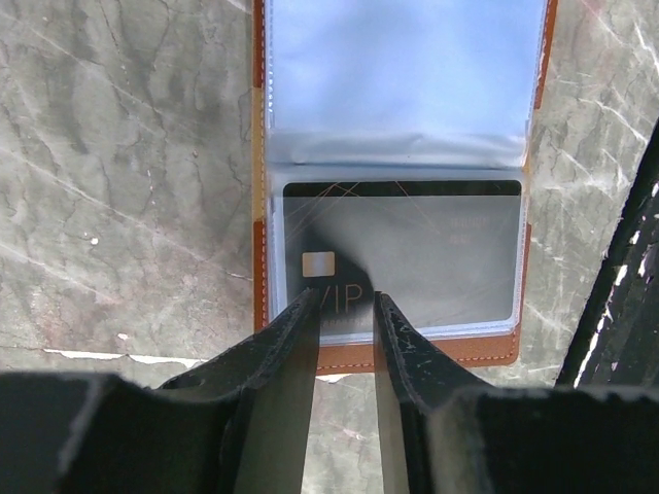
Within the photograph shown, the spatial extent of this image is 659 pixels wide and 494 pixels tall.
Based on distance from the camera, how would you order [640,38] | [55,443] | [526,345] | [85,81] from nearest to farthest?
[55,443], [85,81], [640,38], [526,345]

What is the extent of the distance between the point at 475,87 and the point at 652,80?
8.4 cm

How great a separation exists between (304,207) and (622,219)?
14.4cm

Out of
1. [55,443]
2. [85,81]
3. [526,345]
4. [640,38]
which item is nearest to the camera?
[55,443]

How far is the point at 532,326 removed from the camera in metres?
0.196

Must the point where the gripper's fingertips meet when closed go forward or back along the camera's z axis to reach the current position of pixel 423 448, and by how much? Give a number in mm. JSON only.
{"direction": "back", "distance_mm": 100}

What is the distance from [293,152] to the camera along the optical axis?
0.145 m

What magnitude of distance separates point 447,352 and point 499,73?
10.3cm

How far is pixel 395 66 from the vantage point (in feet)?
0.472

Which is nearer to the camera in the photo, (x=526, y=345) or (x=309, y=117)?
(x=309, y=117)

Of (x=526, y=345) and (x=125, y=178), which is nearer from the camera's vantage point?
(x=125, y=178)

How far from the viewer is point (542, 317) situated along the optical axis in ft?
0.643

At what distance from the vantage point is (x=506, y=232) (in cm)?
16.0

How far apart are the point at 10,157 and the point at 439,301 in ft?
0.481

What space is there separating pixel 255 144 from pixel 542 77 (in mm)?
107

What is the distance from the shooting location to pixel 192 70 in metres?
0.142

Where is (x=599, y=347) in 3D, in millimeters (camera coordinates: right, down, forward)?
(132, 49, 206)

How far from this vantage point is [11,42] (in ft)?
0.437

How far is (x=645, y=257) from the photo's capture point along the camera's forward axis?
0.195 meters

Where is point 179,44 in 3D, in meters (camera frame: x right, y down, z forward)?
(-0.046, -0.062, 0.140)

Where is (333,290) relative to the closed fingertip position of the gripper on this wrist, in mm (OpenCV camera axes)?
(-4, -3, 4)

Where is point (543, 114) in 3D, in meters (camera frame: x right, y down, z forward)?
(0.083, -0.051, 0.166)

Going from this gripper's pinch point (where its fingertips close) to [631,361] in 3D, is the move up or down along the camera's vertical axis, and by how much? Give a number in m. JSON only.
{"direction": "down", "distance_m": 0.040}

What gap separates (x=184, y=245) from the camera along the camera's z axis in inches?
6.27

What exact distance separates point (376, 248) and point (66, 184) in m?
0.102

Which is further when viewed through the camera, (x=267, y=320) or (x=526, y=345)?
(x=526, y=345)

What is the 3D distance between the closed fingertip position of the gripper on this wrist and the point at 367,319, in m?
0.014
